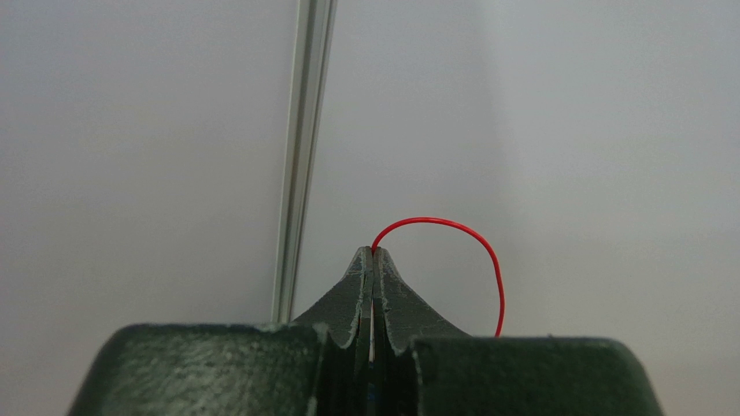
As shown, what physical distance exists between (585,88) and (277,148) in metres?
0.37

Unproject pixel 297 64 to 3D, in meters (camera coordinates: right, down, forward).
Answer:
(-0.093, -0.176, 0.447)

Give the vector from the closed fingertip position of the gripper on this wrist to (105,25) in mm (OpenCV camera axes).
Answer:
(-212, -166, 143)

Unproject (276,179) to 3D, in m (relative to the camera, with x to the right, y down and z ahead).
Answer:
(-0.140, -0.045, 0.531)

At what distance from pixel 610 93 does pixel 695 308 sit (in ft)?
1.00

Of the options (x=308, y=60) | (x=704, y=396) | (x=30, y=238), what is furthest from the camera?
(x=704, y=396)

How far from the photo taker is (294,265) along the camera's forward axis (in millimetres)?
652

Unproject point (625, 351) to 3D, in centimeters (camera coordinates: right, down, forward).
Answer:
(2.1, 1.2, 3.1)

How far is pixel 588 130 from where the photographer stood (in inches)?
15.63

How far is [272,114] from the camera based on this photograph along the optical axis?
46.1 centimetres

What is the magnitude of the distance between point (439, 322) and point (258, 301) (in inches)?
24.66

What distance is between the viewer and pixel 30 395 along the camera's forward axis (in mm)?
396

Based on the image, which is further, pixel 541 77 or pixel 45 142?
pixel 541 77

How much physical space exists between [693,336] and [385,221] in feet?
1.41

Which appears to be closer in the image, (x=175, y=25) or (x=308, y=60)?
(x=175, y=25)

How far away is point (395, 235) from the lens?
1.833 feet

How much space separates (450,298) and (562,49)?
14.82 inches

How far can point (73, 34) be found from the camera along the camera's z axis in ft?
0.92

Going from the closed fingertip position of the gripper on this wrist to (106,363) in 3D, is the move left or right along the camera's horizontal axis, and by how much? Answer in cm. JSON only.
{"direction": "left", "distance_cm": 2.2}

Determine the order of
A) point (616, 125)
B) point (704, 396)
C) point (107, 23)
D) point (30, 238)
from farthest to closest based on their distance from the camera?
point (704, 396) → point (616, 125) → point (30, 238) → point (107, 23)

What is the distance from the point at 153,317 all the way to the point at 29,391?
12.7 centimetres

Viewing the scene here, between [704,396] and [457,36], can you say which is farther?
[704,396]

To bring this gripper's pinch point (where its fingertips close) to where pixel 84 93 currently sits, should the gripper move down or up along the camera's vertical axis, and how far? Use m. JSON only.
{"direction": "up", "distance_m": 0.115}

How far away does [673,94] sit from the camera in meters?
0.36

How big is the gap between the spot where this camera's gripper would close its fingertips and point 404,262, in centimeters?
43.8

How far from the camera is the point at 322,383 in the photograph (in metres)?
0.04

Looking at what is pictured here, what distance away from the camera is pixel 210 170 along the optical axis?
1.403 ft
